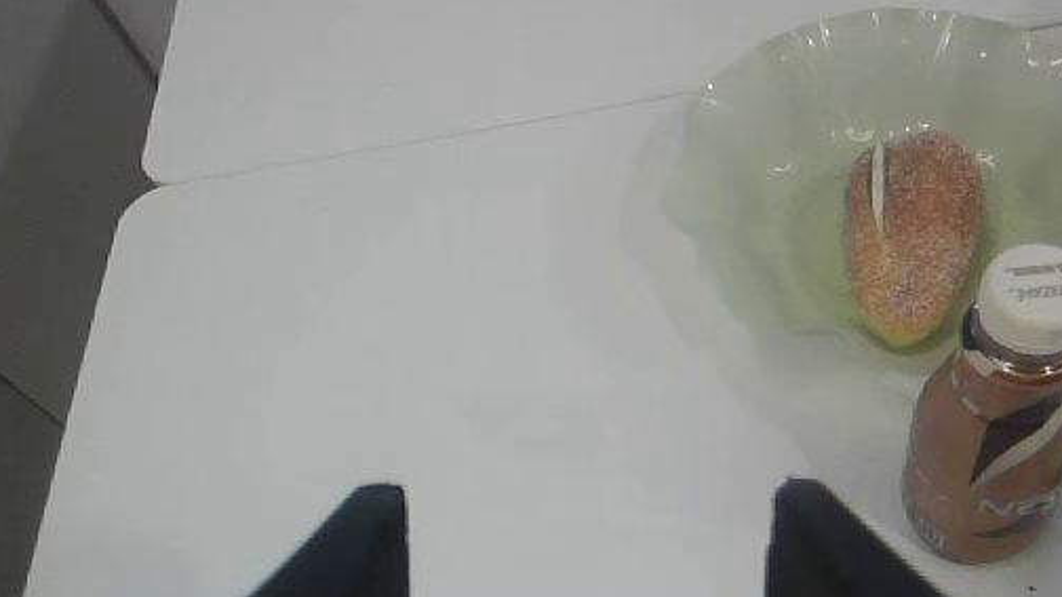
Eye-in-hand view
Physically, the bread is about 101 millimeters in length.
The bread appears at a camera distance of 464 millimeters.
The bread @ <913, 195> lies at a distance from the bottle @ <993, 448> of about 146 millimeters.
